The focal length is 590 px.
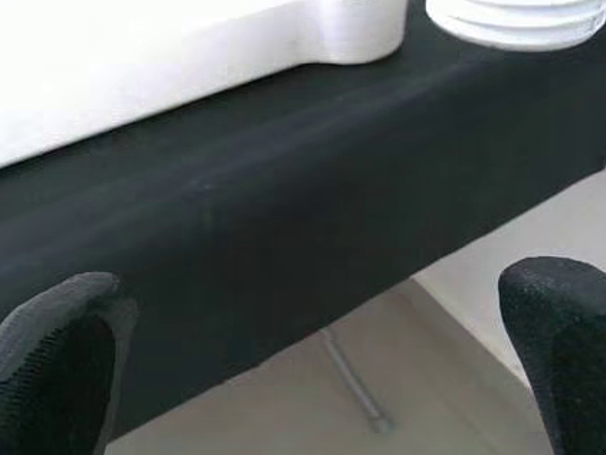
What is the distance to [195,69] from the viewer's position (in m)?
0.26

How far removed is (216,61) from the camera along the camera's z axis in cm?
26.2

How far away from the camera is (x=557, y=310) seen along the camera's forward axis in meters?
0.08

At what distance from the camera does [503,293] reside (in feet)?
0.33

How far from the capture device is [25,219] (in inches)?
8.47

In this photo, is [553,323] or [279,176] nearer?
[553,323]

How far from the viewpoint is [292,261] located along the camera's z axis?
25.2 cm

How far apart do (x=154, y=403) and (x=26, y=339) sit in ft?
0.62

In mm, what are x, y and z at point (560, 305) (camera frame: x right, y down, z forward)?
(36, 11, 83)

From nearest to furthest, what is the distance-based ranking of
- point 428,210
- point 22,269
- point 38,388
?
point 38,388 < point 22,269 < point 428,210

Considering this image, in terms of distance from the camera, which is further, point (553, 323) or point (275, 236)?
point (275, 236)

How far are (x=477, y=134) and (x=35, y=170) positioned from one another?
0.20 m

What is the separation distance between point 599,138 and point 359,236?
0.15m

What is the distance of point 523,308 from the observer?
93 mm

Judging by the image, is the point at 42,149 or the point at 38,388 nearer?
the point at 38,388

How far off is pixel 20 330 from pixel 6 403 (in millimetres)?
12

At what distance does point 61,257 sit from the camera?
0.20 metres

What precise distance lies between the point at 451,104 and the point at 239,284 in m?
0.12

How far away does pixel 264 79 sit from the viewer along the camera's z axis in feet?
0.92

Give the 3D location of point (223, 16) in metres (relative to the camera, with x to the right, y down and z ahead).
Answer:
(-0.035, -0.094, 0.260)

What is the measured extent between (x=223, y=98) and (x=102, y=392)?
0.670 feet

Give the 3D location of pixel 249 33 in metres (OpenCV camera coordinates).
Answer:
(-0.024, -0.087, 0.264)

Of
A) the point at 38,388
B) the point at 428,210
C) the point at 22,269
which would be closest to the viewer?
the point at 38,388
